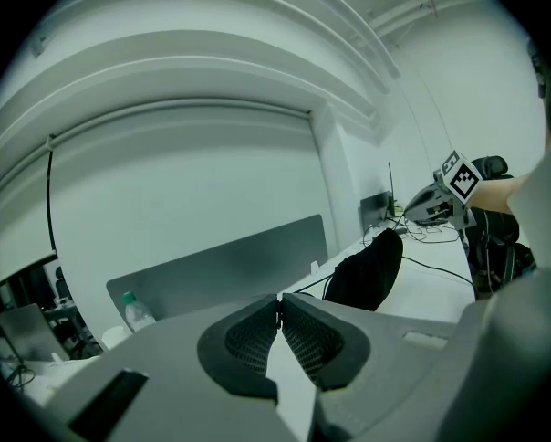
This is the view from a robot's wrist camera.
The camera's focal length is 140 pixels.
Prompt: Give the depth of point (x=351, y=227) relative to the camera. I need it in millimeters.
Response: 941mm

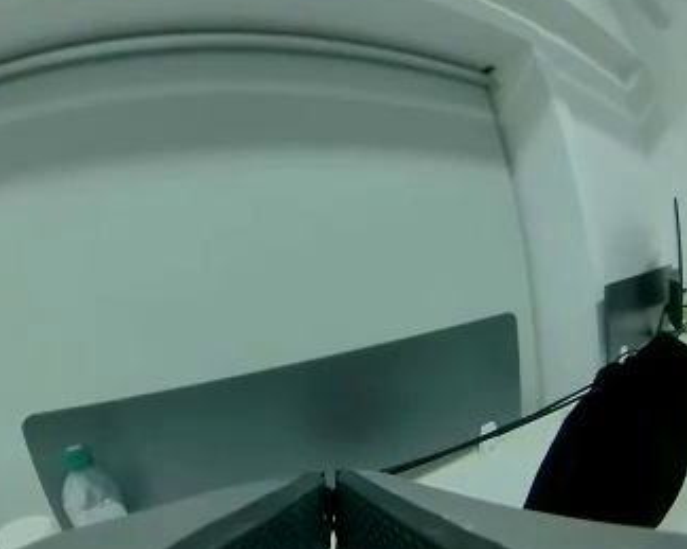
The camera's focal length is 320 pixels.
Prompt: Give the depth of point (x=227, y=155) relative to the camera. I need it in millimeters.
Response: 666mm

